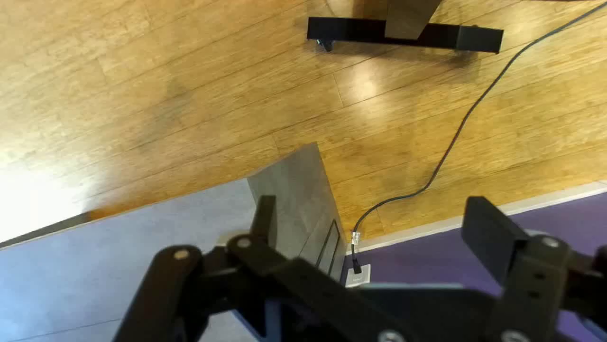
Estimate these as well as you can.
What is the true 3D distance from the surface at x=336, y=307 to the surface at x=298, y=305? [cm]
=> 1 centimetre
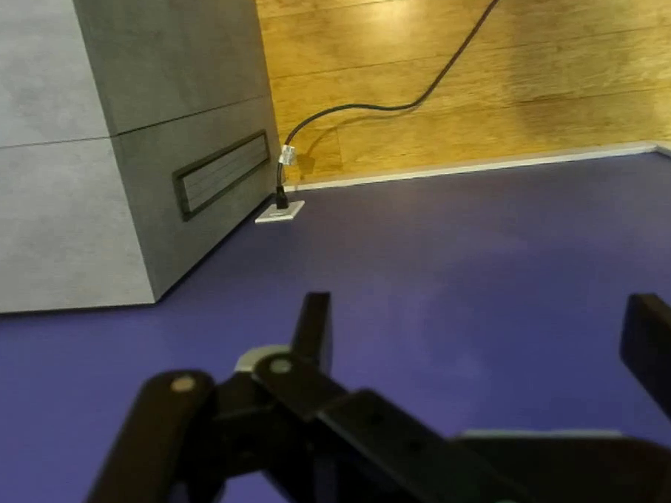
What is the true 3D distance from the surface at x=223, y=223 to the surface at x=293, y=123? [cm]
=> 49 centimetres
